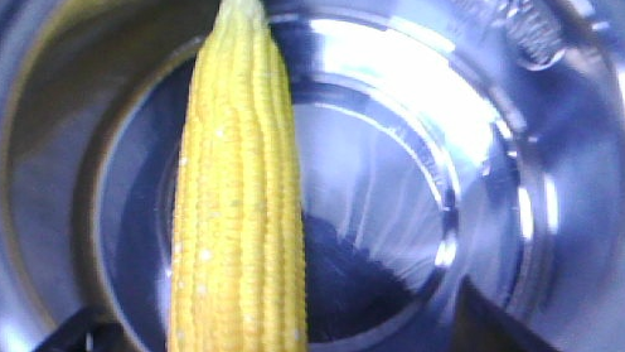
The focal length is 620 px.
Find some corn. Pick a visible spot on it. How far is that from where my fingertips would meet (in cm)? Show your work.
Where the fingertips would meet: pixel (286, 347), depth ≈ 11.7 cm
Corn: pixel (237, 327), depth ≈ 20.1 cm
Forward = object depth - fingertip depth = 20.1 - 11.7 = 8.4 cm
Right of the fingertips ≈ -1.4 cm
Down from the fingertips ≈ 1.7 cm
Total distance = √(forward² + right² + down²) = √(8.4² + (-1.4)² + 1.7²) = 8.7 cm
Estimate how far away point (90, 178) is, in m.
0.259
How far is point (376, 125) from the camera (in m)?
0.287
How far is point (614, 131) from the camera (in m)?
0.200
